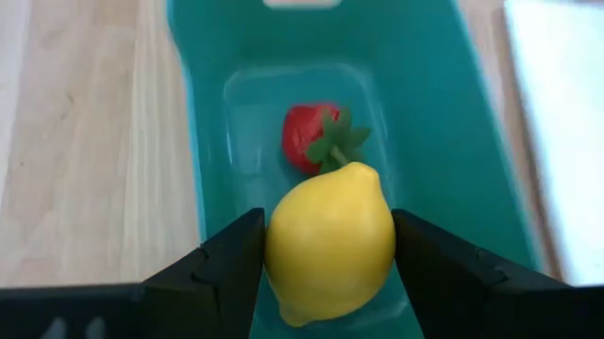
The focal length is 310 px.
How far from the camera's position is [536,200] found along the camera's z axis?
165 mm

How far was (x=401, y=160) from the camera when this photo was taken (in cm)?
14.8

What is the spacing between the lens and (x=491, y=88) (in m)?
0.18

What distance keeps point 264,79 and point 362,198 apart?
0.302 feet

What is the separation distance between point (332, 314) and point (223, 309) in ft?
0.12

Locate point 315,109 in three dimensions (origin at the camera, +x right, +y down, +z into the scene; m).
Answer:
(0.005, -0.028, 0.134)

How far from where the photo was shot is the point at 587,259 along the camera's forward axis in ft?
0.48

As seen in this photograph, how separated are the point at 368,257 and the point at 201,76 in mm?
95

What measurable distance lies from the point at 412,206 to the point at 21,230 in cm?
16.8

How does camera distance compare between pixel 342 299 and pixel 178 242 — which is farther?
pixel 178 242

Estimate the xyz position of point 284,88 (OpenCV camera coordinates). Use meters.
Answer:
(-0.010, -0.043, 0.154)

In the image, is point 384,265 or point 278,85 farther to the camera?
point 278,85

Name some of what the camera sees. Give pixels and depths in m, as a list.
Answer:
- red strawberry-like fruit (307, 137): 0.130 m
- yellow lemon (330, 239): 0.082 m

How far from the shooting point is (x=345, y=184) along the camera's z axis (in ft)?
0.29

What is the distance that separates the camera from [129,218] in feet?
0.43

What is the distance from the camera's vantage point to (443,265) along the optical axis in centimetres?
7.4

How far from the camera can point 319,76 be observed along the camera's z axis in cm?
15.8

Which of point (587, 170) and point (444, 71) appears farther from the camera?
point (587, 170)
